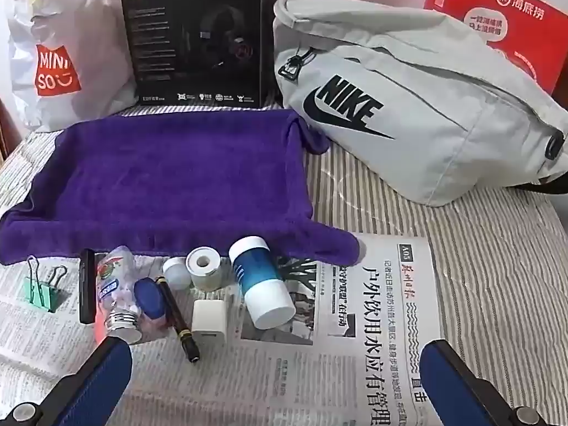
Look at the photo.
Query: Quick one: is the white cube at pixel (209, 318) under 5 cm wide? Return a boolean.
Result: True
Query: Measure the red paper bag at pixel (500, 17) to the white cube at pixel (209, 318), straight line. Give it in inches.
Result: 20 in
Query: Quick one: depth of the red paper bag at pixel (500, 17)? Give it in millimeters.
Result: 305 mm
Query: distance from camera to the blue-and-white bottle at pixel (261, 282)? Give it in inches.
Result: 10 in
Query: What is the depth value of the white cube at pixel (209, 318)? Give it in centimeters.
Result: 26 cm
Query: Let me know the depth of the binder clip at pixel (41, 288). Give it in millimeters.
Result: 270 mm
